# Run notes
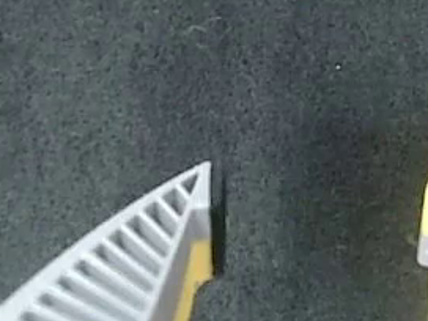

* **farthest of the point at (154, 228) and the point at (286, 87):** the point at (286, 87)
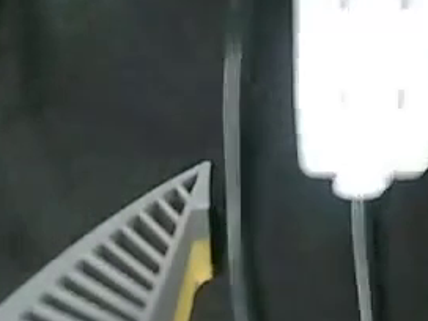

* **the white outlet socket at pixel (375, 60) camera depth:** 154 mm
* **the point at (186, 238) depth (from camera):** 111 mm
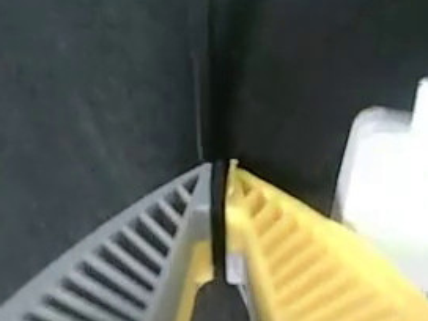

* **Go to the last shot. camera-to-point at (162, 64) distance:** 107 mm
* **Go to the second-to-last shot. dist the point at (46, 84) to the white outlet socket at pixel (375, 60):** 77 mm
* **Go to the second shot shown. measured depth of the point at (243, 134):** 169 mm
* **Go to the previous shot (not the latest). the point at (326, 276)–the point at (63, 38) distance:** 85 mm
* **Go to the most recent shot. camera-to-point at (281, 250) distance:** 103 mm
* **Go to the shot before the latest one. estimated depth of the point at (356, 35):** 153 mm
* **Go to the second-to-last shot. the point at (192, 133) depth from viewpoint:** 171 mm
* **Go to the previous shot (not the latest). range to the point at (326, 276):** 178 mm
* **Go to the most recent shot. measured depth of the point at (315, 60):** 106 mm
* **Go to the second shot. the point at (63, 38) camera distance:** 168 mm
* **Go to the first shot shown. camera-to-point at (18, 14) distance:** 159 mm
